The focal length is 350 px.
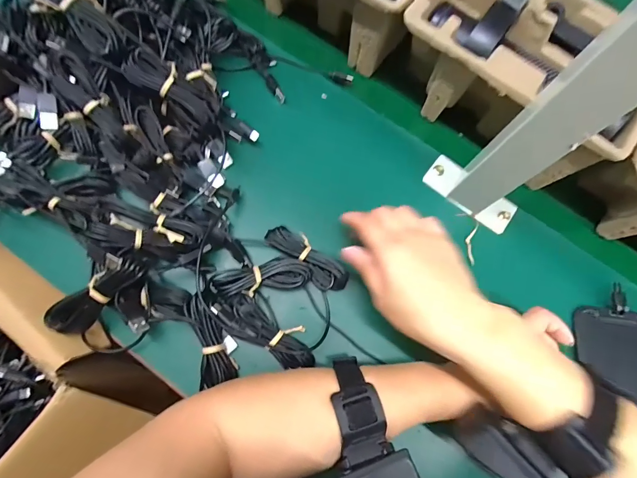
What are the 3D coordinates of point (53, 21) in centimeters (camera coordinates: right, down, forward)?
(-23.7, -19.4, 31.7)

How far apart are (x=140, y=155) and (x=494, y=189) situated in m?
0.33

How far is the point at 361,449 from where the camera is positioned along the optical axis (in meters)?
0.26

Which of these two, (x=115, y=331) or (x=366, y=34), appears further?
(x=366, y=34)

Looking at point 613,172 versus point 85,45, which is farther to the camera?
point 613,172

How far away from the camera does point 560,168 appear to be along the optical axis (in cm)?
35.6

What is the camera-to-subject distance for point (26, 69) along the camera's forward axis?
0.31m

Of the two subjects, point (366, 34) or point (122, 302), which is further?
point (366, 34)

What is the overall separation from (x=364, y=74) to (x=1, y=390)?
491 mm

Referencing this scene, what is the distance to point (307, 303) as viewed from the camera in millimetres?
343

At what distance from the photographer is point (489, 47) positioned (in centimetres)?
33.1

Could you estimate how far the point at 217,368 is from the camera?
299 millimetres

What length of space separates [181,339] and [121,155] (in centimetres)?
19.1

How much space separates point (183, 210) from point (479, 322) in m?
0.26

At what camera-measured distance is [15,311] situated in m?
0.29

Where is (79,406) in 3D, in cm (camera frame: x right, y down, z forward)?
(-20.1, 14.1, 29.8)

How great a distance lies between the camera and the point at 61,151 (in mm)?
348

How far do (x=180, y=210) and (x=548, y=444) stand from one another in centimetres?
32.2

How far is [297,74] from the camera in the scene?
40.8cm

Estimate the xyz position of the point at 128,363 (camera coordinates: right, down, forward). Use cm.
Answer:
(-18.6, 12.1, 34.5)

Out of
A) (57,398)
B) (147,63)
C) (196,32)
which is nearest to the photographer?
(57,398)

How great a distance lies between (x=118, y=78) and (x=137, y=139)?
5.9cm

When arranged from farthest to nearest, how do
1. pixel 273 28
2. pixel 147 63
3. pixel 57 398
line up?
pixel 273 28 → pixel 147 63 → pixel 57 398
